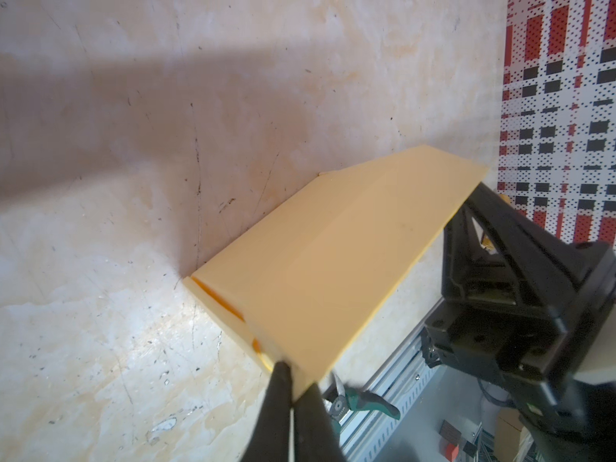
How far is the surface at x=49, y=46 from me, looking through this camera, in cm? Looks like 12.2 cm.
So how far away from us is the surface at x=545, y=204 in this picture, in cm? It's 60.5 cm away.
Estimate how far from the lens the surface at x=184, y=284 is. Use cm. The camera is 18.2 cm from the surface at x=184, y=284.
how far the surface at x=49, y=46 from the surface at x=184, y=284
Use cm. roughly 14.2 cm
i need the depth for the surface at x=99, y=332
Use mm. Close to 154 mm.
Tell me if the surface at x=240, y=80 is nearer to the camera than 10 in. yes
